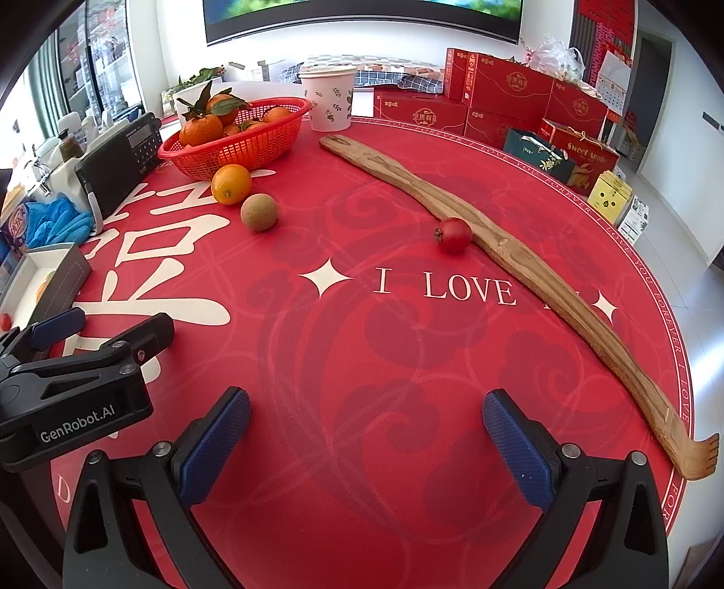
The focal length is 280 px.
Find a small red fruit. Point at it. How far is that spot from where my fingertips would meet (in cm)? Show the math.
Where the fingertips would meet: at (367, 387), depth ≈ 12.9 cm
Small red fruit: at (453, 234), depth ≈ 15.1 cm
Ahead = object depth - fingertip depth = 15.1 - 12.9 = 2.2 cm
Right of the fingertips ≈ 5.0 cm
Down from the fingertips ≈ -8.0 cm
Straight-line distance = √(ahead² + right² + down²) = √(2.2² + 5.0² + (-8.0)²) = 9.7 cm
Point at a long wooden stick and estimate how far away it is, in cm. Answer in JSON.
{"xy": [582, 320], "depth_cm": 12.5}
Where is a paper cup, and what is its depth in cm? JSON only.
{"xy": [328, 86], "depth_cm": 23.7}
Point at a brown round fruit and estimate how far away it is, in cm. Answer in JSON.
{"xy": [260, 211], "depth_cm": 16.0}
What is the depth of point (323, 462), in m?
0.097
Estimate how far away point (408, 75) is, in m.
1.002
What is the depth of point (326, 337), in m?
0.130
